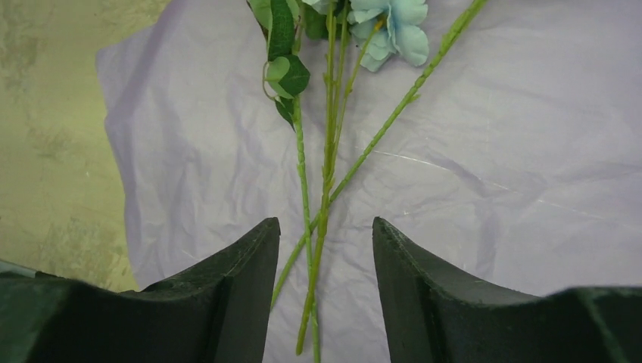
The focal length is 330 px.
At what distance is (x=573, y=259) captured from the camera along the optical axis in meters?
0.238

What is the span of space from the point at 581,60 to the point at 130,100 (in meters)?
0.426

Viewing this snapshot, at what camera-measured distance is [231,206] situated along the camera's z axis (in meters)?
0.333

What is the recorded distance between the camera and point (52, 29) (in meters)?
0.423

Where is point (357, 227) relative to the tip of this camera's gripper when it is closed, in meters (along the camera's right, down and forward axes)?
(0.029, 0.010, 0.141)

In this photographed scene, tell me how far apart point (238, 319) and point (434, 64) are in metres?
0.227

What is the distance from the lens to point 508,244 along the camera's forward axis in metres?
0.242

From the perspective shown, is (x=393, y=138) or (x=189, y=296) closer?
(x=189, y=296)

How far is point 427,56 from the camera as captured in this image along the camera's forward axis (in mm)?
256

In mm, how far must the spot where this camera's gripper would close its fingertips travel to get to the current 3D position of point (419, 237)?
142

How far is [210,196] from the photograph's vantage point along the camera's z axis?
339mm

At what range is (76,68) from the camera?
1.345 feet

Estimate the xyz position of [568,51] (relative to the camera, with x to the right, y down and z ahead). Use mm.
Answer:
(174, -98, 234)

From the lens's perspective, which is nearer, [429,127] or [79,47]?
[429,127]

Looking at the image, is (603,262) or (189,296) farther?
(603,262)

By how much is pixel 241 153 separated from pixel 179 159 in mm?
73

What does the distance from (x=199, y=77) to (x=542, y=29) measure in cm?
30.3

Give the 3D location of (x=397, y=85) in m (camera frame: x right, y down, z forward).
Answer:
(0.059, -0.085, 0.275)

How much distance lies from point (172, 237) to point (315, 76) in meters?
0.230

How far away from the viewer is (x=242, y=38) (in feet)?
1.052

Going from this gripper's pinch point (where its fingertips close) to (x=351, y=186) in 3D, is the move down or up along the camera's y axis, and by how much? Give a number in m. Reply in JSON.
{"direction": "up", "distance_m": 0.026}

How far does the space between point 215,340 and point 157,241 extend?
0.345 metres

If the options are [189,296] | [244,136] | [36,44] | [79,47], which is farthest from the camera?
[36,44]

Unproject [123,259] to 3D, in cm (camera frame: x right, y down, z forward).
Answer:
(-24.7, 8.8, 39.5)

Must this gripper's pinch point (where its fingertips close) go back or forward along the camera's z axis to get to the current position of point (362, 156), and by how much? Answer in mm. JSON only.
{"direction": "forward", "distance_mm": 122}

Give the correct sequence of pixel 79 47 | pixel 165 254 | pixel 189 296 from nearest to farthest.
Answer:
pixel 189 296 < pixel 165 254 < pixel 79 47

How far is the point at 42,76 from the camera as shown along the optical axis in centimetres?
43.3
